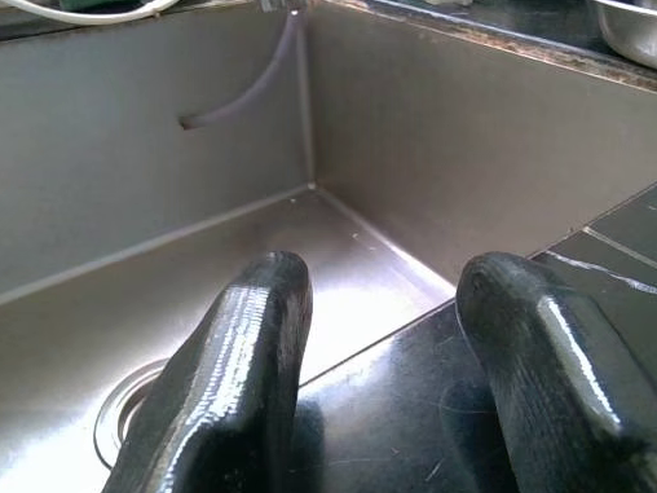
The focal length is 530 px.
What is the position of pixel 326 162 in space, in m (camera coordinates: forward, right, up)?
(0.582, -0.002, 0.095)

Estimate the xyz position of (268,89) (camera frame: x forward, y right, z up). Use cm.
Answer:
(54.4, -6.3, 16.4)

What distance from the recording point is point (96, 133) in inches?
18.68

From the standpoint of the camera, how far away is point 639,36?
251 mm

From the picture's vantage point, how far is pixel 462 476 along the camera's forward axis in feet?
0.274

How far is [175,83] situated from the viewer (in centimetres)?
49.0

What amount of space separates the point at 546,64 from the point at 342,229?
302mm

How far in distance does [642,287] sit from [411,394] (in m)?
0.066

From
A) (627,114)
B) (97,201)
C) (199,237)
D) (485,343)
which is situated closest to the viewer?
(485,343)

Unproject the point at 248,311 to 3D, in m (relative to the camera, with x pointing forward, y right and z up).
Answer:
(0.072, -0.011, -0.009)

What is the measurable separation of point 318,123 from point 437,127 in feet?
0.601

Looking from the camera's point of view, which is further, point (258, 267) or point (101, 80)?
point (101, 80)

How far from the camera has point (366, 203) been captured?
54.6cm

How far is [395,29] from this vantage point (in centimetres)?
41.6

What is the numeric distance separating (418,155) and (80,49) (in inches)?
11.64

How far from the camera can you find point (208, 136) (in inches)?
21.06

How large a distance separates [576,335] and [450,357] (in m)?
0.041

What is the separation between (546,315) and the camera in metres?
0.069

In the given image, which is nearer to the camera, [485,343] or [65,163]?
[485,343]

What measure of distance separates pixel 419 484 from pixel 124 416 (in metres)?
0.373

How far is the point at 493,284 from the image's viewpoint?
0.275 feet

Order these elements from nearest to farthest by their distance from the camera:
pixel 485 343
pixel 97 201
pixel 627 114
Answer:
pixel 485 343 < pixel 627 114 < pixel 97 201

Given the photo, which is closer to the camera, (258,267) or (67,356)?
(258,267)
